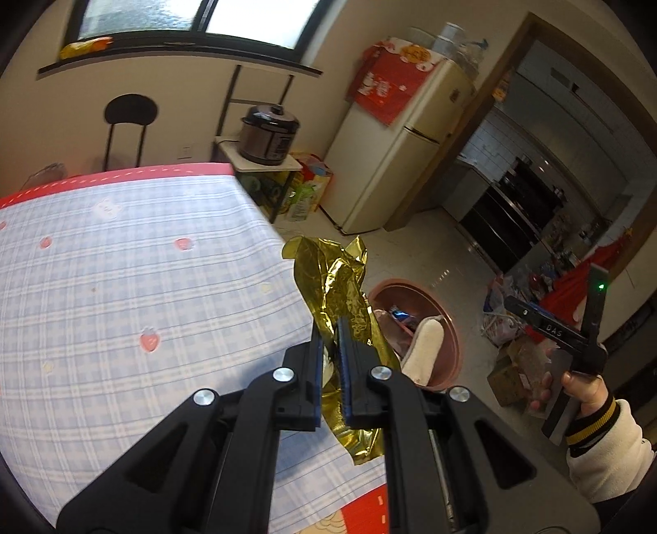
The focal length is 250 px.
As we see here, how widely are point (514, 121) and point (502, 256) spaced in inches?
71.68

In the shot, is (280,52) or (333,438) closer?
(333,438)

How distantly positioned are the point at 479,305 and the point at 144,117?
2668mm

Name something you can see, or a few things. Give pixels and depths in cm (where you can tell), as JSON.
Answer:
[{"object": "crumpled gold foil wrapper", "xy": [343, 300], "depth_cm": 13.2}, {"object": "bin", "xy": [450, 324], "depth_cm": 53.6}, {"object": "table", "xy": [122, 287], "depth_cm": 24.9}, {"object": "black chair", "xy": [131, 109]}, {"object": "sponge", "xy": [424, 349], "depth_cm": 45.5}]

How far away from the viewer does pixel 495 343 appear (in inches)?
68.97

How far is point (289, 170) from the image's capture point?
124.4 centimetres

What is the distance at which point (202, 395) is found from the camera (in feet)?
0.20

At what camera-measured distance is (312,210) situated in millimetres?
1771

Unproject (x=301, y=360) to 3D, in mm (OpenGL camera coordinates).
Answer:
(-10, -36, -89)

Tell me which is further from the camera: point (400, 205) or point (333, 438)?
point (400, 205)

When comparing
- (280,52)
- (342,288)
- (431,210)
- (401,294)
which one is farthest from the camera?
(431,210)

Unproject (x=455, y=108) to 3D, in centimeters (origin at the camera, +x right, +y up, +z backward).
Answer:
(80.0, 98.1, -123.9)

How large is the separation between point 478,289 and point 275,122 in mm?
2336

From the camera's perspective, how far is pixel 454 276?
217.1 cm

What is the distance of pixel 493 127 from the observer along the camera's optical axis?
8.586 ft

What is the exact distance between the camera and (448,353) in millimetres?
511

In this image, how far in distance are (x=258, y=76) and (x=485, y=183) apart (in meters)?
2.73

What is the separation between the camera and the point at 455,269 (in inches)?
88.78
